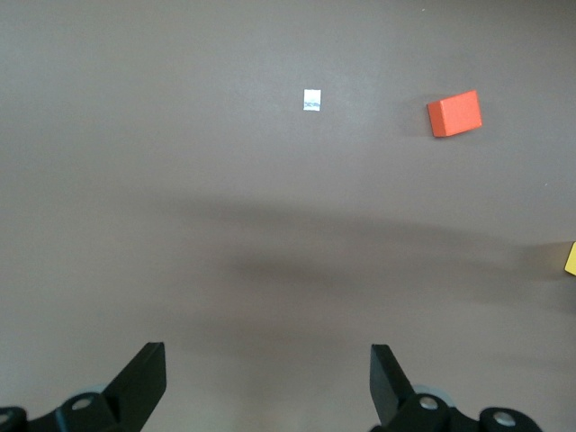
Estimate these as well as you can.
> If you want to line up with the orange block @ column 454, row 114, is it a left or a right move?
right
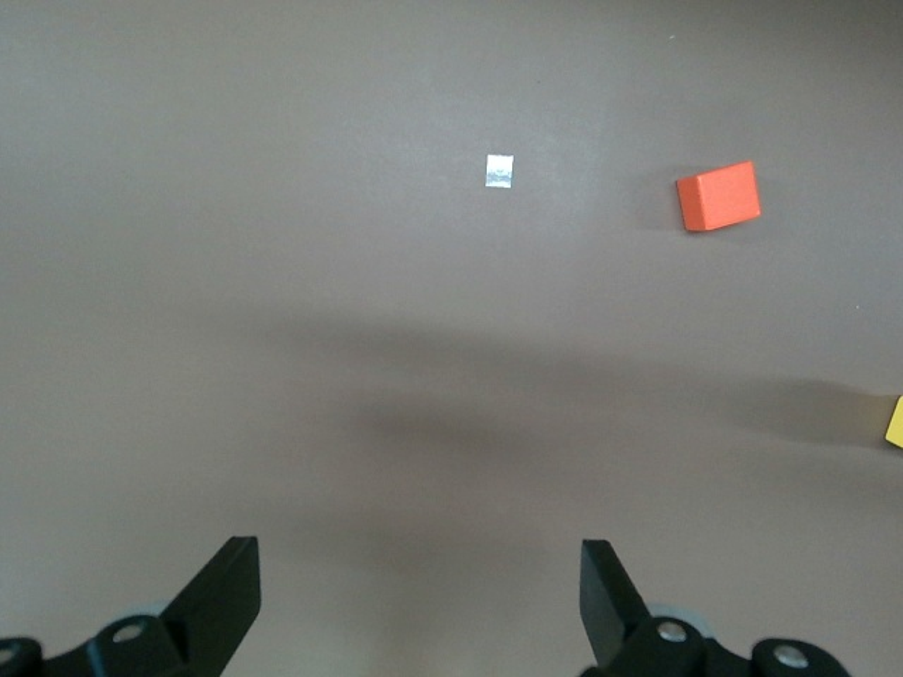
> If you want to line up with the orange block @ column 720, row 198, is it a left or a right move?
right
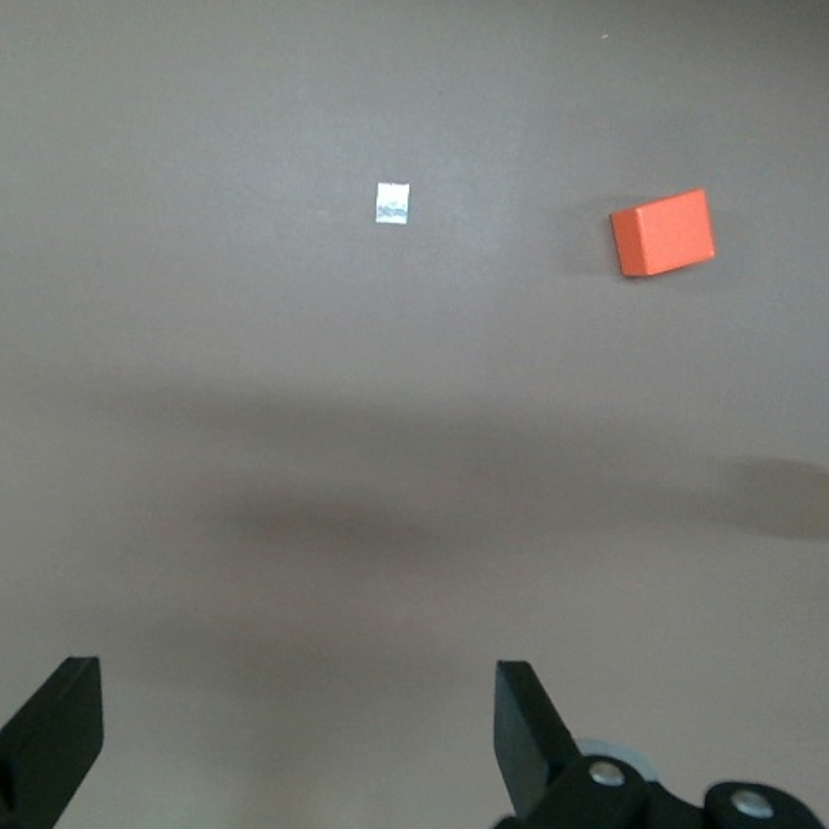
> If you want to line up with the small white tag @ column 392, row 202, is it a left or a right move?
right
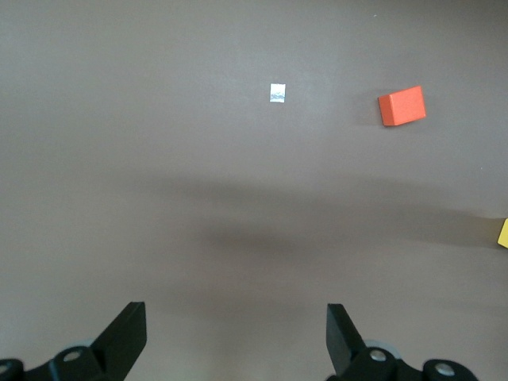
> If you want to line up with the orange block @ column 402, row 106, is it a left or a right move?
right
